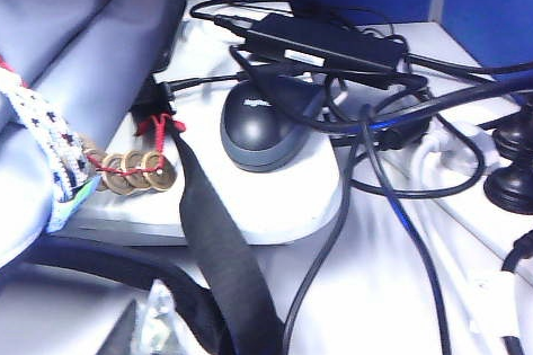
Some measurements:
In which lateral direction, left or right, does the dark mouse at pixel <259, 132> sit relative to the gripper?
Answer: Right, judging by the image.
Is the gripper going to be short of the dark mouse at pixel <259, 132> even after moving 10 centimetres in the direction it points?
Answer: Yes.
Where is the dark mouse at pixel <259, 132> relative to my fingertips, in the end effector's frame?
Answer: The gripper should go 4.8 centimetres right, 10.8 centimetres down and 21.2 centimetres forward.
